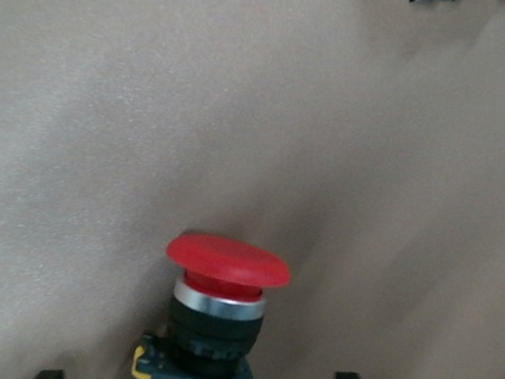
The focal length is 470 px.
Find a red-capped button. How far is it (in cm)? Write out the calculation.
Pixel: (224, 267)
Edge pixels: (169, 257), (288, 280)
Size in the image = sqrt((288 - 169)^2 + (280 - 257)^2) = 121 px
Actual size ≈ 3.5 cm
Depth = focal length * actual size / size in the image = 470 * 3.5 / 121 = 13.6 cm
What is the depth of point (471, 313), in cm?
17.8
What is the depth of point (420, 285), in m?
0.17
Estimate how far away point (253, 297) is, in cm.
13.7
